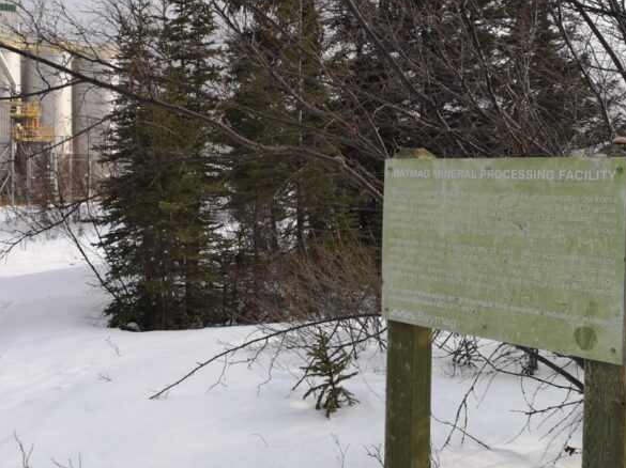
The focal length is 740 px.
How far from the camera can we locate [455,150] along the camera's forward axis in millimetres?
3732

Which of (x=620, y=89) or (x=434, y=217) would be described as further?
(x=620, y=89)

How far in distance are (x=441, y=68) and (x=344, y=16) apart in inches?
56.3

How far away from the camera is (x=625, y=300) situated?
197 centimetres

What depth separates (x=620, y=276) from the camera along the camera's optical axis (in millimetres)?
1978

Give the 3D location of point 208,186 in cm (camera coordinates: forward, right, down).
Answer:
(1236, -177, -80)

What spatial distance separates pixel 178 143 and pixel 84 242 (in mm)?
10911

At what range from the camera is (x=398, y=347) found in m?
2.63

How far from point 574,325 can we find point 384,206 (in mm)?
810

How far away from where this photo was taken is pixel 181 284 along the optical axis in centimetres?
1249

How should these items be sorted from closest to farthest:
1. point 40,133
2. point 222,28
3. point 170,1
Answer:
point 222,28 < point 170,1 < point 40,133

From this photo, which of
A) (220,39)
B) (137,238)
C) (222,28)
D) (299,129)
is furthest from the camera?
(137,238)

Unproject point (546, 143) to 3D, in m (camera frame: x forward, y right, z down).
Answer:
(3.35, 1.00, -0.39)

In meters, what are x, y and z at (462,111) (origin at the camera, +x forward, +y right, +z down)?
(4.07, 0.79, -0.66)

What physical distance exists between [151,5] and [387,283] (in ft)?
15.0

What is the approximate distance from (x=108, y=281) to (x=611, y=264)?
446 inches

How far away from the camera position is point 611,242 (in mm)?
1993

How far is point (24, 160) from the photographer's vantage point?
3.51 meters

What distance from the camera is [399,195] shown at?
102 inches

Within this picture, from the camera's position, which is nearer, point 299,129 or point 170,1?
point 299,129

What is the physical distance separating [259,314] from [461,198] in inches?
303

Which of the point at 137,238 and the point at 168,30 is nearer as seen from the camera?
the point at 168,30

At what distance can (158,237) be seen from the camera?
39.5 feet
